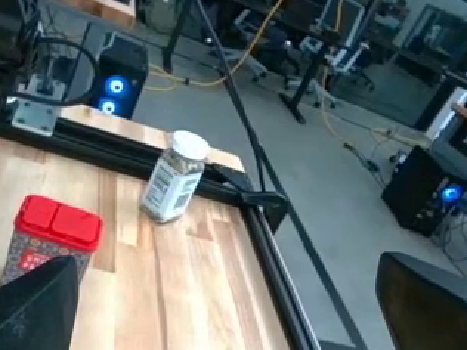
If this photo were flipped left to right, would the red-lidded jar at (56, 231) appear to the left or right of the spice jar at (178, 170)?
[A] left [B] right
[B]
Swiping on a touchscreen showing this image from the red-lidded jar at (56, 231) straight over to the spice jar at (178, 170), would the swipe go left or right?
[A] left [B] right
[B]
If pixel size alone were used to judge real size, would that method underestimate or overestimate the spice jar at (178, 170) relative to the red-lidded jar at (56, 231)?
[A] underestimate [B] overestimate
[A]
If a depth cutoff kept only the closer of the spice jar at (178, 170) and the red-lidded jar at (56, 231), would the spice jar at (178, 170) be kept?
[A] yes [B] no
[B]
